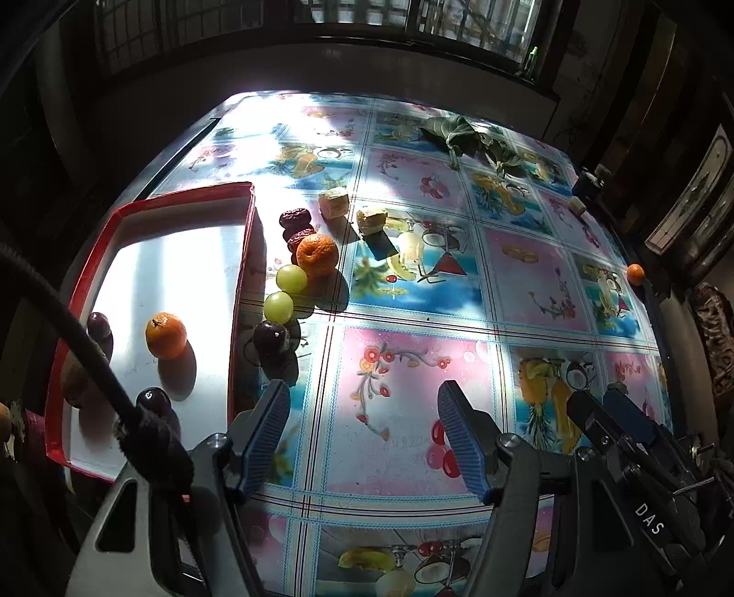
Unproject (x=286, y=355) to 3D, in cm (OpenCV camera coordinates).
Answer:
(-5.9, 3.4, 20.8)

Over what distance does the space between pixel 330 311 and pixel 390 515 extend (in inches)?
6.45

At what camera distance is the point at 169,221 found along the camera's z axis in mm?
267

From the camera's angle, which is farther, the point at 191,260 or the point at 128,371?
the point at 191,260

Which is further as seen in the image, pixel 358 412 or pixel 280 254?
pixel 280 254

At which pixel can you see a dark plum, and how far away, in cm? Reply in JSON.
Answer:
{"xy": [272, 338], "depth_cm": 19.0}

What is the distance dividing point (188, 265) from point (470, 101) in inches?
55.10

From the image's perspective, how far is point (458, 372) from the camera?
8.46 inches

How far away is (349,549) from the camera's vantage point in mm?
137

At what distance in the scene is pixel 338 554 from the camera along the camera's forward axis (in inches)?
5.28

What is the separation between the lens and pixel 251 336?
213mm

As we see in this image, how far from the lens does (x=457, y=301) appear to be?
250 mm

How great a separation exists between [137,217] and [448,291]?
14.87 inches

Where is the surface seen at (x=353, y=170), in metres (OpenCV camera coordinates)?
(-0.014, -0.185, 0.342)

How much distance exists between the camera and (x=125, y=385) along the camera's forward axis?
0.170m

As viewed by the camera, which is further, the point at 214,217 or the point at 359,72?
the point at 359,72

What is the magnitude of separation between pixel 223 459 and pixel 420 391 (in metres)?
0.160

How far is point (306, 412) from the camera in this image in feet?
0.616

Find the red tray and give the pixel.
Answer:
[240, 256]
